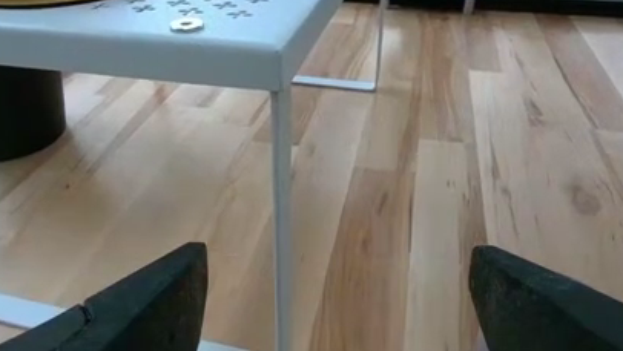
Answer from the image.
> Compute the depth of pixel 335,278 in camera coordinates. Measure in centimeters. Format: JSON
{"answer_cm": 28}
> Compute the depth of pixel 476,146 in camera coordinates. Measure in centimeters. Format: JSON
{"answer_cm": 38}
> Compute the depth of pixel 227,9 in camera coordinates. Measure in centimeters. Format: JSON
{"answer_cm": 16}
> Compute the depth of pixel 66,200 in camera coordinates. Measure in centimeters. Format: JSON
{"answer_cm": 33}
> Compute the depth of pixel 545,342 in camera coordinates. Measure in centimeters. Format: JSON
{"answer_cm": 8}
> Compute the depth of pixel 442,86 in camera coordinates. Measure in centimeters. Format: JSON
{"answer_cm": 47}
